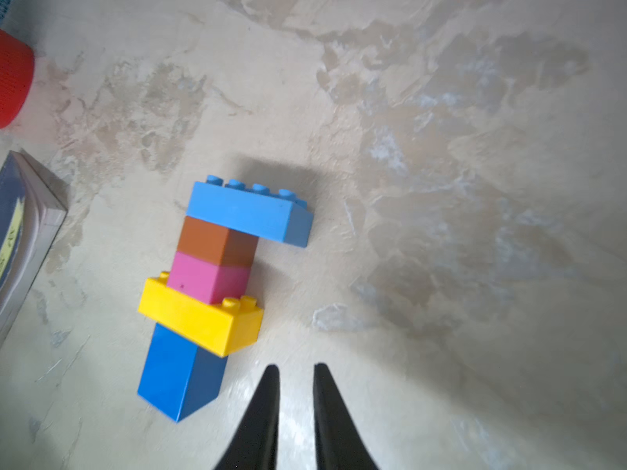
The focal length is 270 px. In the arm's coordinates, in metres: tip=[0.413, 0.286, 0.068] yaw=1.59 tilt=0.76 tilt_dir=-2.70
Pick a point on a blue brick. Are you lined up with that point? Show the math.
Blue brick: at (181, 377)
Spot straight below the gripper: (331, 354)
Offset right in the image ≈ -0.072 m
Offset up in the image ≈ -0.011 m
Image right, in the arm's axes = (cos(yaw), sin(yaw)) = (cos(1.59), sin(1.59)) = (-0.019, 1.000)
Image up, in the arm's axes = (-sin(yaw), cos(yaw)) = (-1.000, -0.019)
Move = offset right × image right + offset up × image up = -0.072 × (-0.019, 1.000) + (-0.011) × (-1.000, -0.019) = (0.012, -0.072) m
New position = tip + move = (0.413, 0.286) + (0.012, -0.072) = (0.425, 0.214) m
Distance to move = √(0.012² + (-0.072)²) = 0.073 m
Lined up (within 0.02 m)? 0.073 ≥ 0.02, so no
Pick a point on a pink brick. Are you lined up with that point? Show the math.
Pink brick: at (210, 282)
Spot straight below the gripper: (331, 354)
Offset right in the image ≈ -0.056 m
Offset up in the image ≈ 0.035 m
Image right, in the arm's axes = (cos(yaw), sin(yaw)) = (cos(1.59), sin(1.59)) = (-0.019, 1.000)
Image up, in the arm's axes = (-sin(yaw), cos(yaw)) = (-1.000, -0.019)
Move = offset right × image right + offset up × image up = -0.056 × (-0.019, 1.000) + 0.035 × (-1.000, -0.019) = (-0.034, -0.057) m
New position = tip + move = (0.413, 0.286) + (-0.034, -0.057) = (0.379, 0.229) m
Distance to move = √((-0.034)² + (-0.057)²) = 0.066 m
Lined up (within 0.02 m)? 0.066 ≥ 0.02, so no
